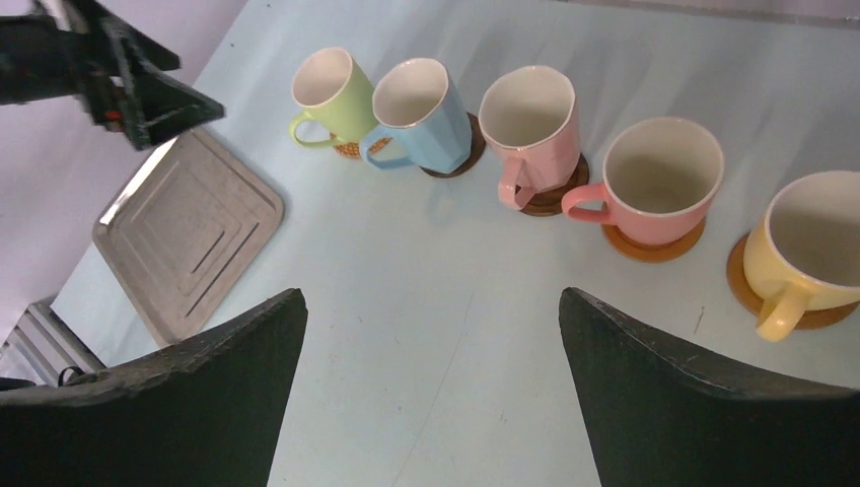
How far to go forward till I'm level with the pale yellow-green cup near (333, 88)?
1. 39.6 centimetres
2. 11.4 centimetres
3. 26.1 centimetres
4. 17.2 centimetres

1. 39.6 centimetres

Please estimate the fingertips' distance from the orange-brown coaster near (747, 296).
1. 8.6 centimetres
2. 17.0 centimetres
3. 34.0 centimetres

3. 34.0 centimetres

Compute the distance along the gripper's forward axis from the finger tips to the yellow cup near (801, 254).
1. 6.9 centimetres
2. 3.7 centimetres
3. 13.1 centimetres
4. 1.9 centimetres

3. 13.1 centimetres

How much distance separates the camera from the pale pink cup near (526, 114)?
1. 41.1 centimetres
2. 25.2 centimetres

1. 41.1 centimetres

Which direction and how far sideways to align the fingertips with the yellow cup near (801, 254)?
1. left by 29.3 centimetres
2. right by 29.3 centimetres

2. right by 29.3 centimetres

I need the distance between the fingertips and the blue cup near (404, 95).
1. 69.3 centimetres
2. 35.1 centimetres
3. 9.0 centimetres
4. 17.8 centimetres

2. 35.1 centimetres

